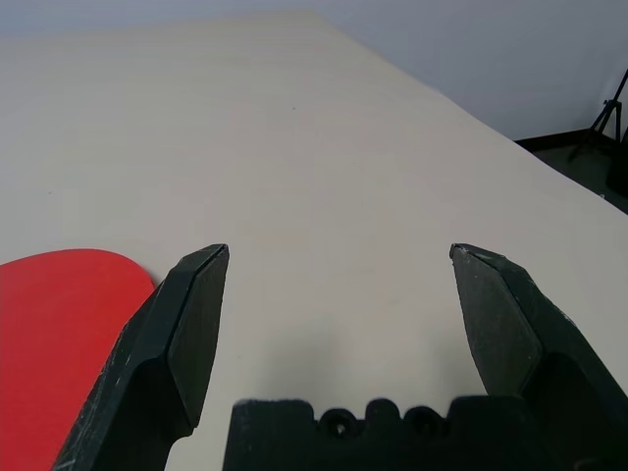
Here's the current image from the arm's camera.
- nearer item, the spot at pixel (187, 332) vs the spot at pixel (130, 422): the spot at pixel (130, 422)
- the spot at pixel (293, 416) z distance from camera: 6.1 centimeters
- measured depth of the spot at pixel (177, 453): 15.0 centimeters
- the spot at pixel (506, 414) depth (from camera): 6.2 centimeters
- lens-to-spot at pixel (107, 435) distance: 6.1 centimeters
